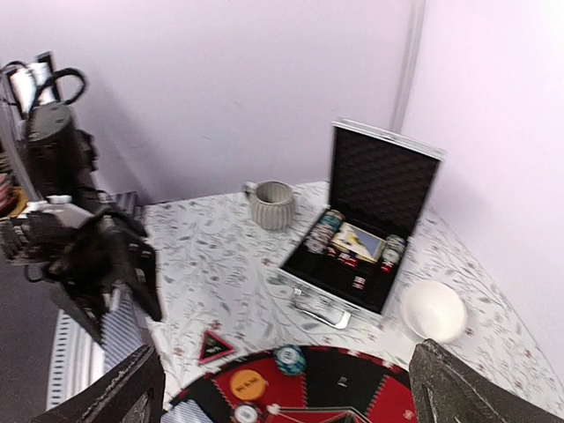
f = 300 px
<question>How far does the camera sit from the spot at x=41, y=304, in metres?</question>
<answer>0.446 metres</answer>
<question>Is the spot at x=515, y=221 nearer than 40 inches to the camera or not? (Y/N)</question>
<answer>Y</answer>
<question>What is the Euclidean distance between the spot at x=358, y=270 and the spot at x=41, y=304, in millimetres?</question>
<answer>636 millimetres</answer>
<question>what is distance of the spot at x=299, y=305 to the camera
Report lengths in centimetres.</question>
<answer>49.9 centimetres</answer>
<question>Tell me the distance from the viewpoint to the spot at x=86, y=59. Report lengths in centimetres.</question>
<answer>50.0 centimetres</answer>
